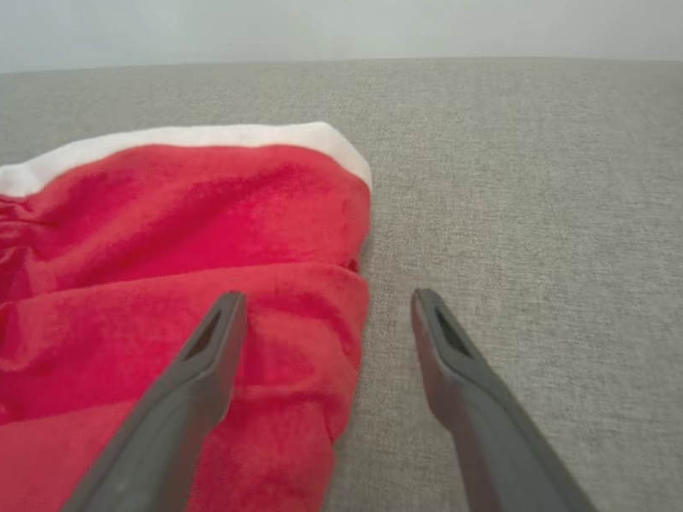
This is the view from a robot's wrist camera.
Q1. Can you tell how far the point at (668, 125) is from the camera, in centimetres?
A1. 22.0 cm.

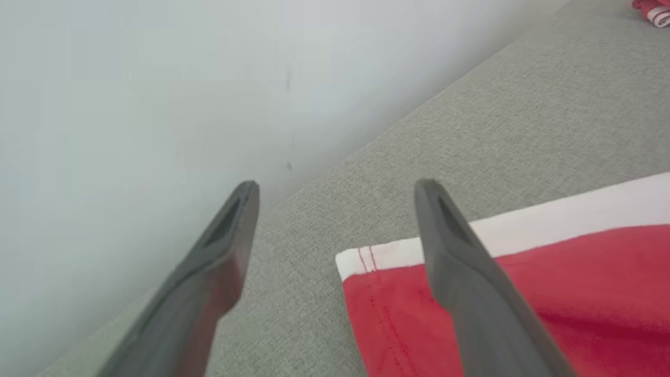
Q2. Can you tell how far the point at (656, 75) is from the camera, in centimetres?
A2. 26.8 cm.

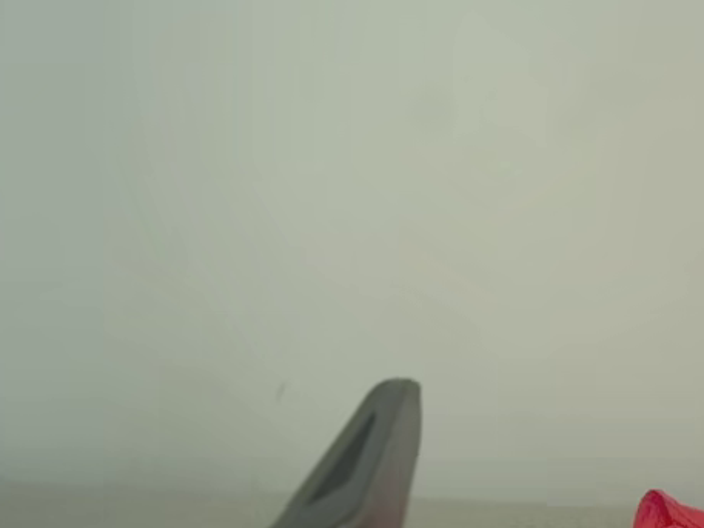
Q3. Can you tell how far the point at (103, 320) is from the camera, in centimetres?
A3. 62.4 cm.

